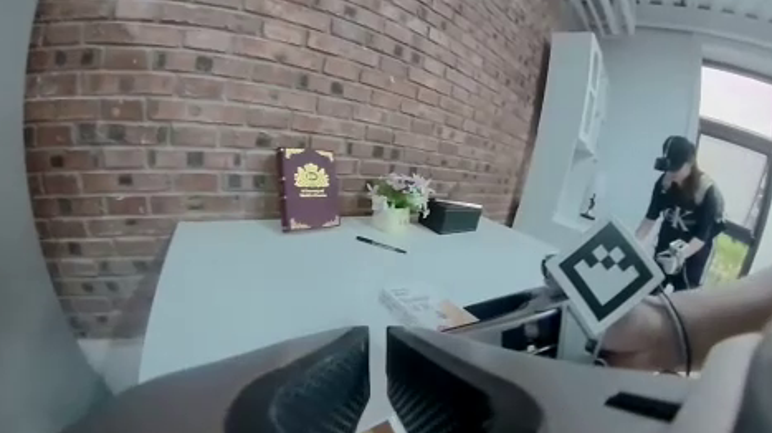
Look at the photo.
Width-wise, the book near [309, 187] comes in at 16 centimeters.
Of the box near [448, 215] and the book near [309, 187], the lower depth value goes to the book.
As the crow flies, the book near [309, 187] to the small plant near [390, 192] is 25 centimeters.
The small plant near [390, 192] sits 76 centimeters from the camera.
